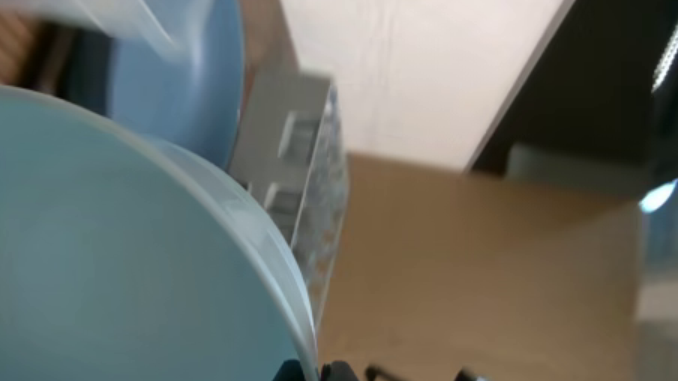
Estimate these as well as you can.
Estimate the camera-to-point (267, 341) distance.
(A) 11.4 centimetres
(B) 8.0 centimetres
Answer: A
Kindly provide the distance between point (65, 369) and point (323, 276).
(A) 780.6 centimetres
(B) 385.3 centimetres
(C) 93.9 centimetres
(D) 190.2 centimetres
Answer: C
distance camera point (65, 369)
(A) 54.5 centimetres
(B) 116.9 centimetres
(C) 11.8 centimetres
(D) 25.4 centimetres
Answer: C
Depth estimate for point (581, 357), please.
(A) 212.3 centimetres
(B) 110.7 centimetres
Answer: B
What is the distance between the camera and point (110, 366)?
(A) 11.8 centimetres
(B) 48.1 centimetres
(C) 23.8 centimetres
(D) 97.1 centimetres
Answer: A
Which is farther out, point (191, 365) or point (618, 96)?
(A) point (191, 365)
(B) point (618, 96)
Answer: B
